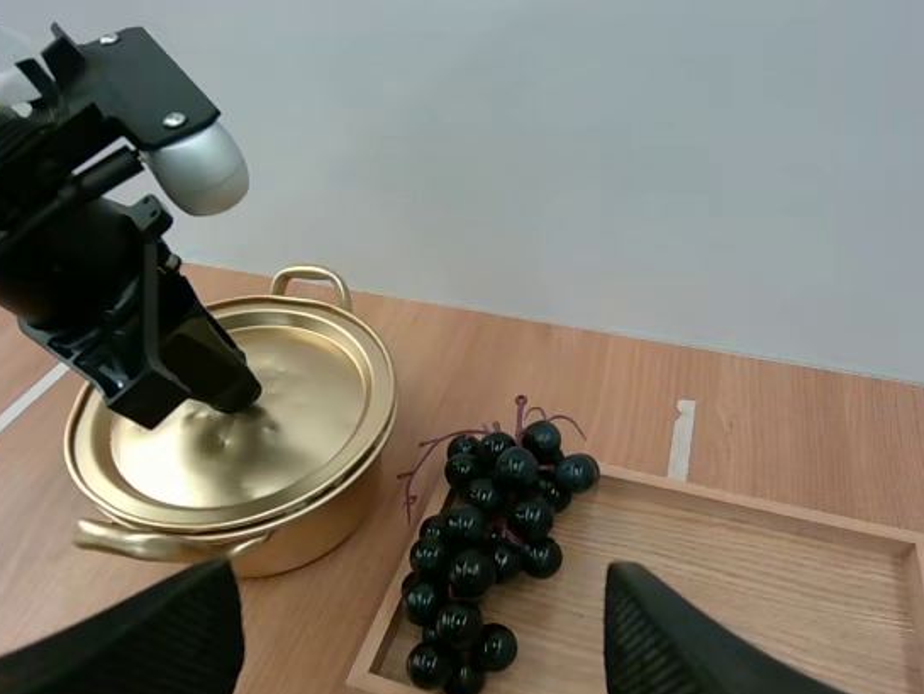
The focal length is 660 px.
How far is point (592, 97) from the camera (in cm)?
37.9
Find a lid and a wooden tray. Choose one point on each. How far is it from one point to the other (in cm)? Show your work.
Lid: pixel (214, 470), depth ~ 31.6 cm
Wooden tray: pixel (836, 594), depth ~ 33.3 cm
Gap across the image ~ 31.7 cm
Depth gap = 33.3 - 31.6 = 1.7 cm
Straight-line distance = sqrt(gap across the image**2 + depth gap**2) = sqrt(31.7**2 + 1.7**2) = 31.7 cm
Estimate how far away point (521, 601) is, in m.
0.34
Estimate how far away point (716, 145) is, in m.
0.38
